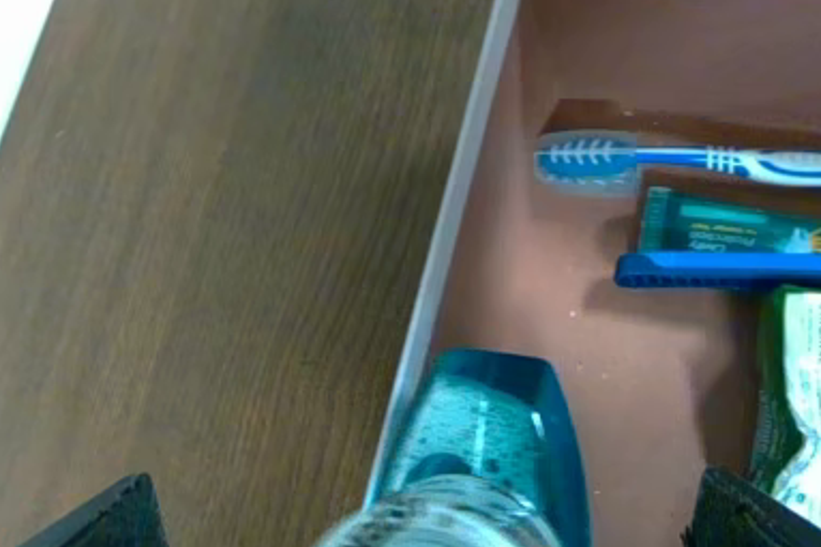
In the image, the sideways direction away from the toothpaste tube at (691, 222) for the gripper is left.
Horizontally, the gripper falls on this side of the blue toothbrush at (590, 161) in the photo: left
